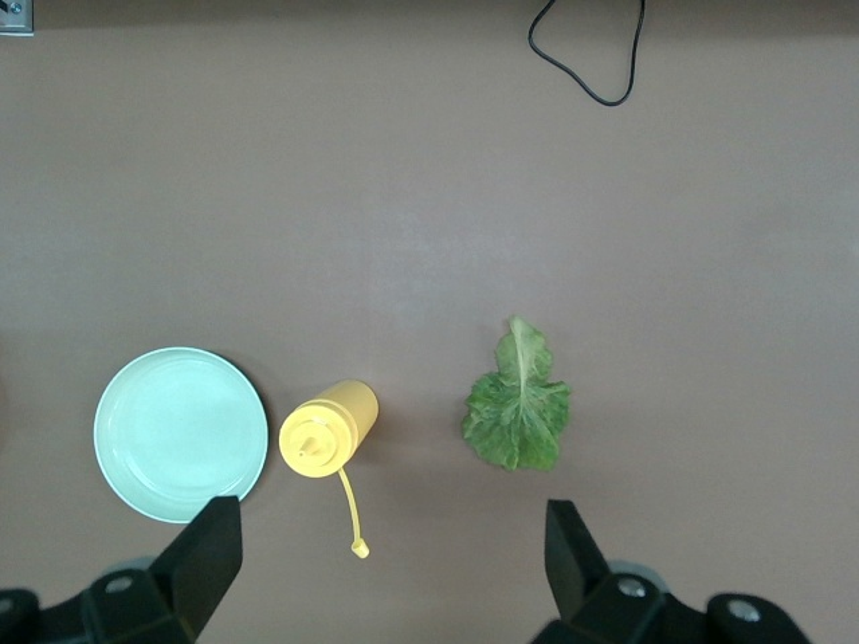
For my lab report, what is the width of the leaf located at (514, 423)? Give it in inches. My estimate is 4.3 inches.
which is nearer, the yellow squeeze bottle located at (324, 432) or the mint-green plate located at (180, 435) The yellow squeeze bottle, by the look of it.
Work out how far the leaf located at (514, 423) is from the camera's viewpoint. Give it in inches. Somewhere near 22.7 inches.
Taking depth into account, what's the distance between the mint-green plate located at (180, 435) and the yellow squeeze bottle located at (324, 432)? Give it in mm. I'd say 267 millimeters.
